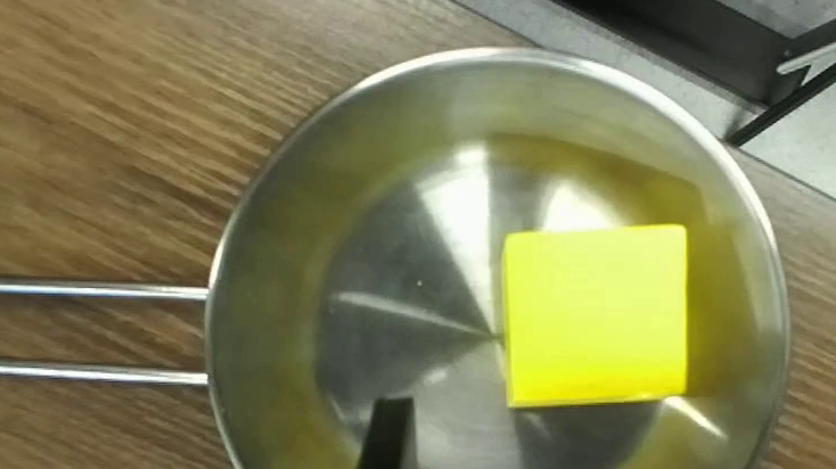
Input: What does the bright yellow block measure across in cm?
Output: 4.2 cm
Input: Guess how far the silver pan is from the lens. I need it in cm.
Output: 20.9 cm
